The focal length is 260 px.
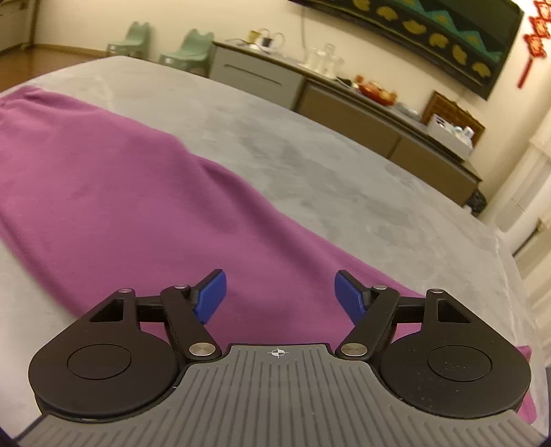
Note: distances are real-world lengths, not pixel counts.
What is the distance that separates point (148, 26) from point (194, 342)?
241.6 centimetres

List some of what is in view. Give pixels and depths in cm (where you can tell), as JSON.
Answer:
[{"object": "long sideboard", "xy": [344, 103], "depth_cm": 116.8}, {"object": "fabric", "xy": [131, 192]}]

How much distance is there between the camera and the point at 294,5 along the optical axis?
1.164 metres

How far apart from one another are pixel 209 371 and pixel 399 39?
1628mm

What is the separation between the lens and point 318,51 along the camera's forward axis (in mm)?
1305

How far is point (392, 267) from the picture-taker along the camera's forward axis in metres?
0.296

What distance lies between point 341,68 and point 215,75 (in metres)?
0.767

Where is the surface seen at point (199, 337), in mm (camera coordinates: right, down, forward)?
(-22, 31, 63)

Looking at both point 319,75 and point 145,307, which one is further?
point 319,75

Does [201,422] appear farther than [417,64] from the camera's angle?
No

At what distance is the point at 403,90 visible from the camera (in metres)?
1.283

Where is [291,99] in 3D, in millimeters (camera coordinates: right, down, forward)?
(63, -669, 1254)

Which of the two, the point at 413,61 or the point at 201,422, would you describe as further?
the point at 413,61

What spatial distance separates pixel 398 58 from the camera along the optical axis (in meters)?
1.184

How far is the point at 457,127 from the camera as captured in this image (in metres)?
1.236

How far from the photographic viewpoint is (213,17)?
4.320 feet

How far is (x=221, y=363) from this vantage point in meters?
0.054

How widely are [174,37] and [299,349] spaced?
2193mm
